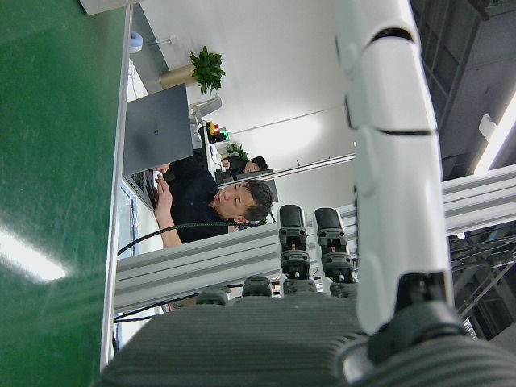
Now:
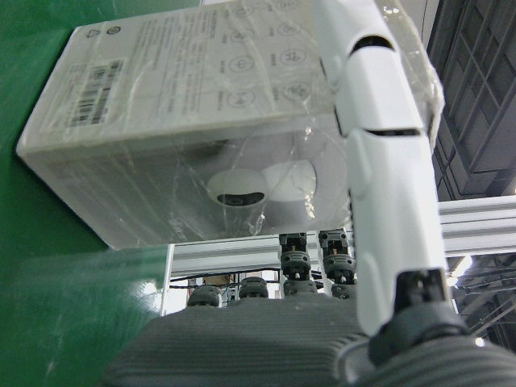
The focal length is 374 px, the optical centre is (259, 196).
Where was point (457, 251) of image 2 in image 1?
hidden
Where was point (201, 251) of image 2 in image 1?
[156, 280]
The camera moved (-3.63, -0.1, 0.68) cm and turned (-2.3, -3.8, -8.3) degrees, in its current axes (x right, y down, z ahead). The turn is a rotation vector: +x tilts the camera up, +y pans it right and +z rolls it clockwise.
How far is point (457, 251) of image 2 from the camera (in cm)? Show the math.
In image 1: hidden, so can't triangulate
Depth by eye ≈ 43.9 cm
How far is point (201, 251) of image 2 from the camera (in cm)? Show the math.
In image 1: (156, 280)
Lens distortion: small
With the camera's turn undone = (156, 280) rotated by (2.3, 3.8, 8.3) degrees = (173, 250)
Parallax in x = 173 - 201 = -28 px
Pixels from centre = 173 - 259 = -86 px
Depth = (focal length × move right - pixels from centre × move ahead) / parallax = (374 × (-3.63) - (-86) × 0.68) / (-28) = (-1357.62 - (-58.48)) / (-28) = -1299.14 / (-28) = 46.4 cm
